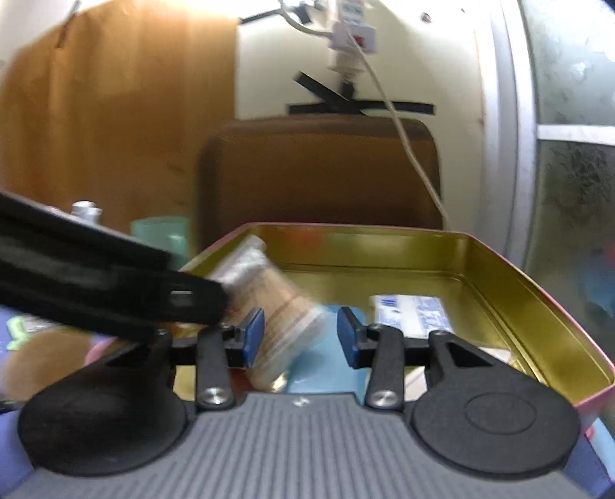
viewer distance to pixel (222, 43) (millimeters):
356
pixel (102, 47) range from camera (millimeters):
346
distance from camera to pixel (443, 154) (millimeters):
402
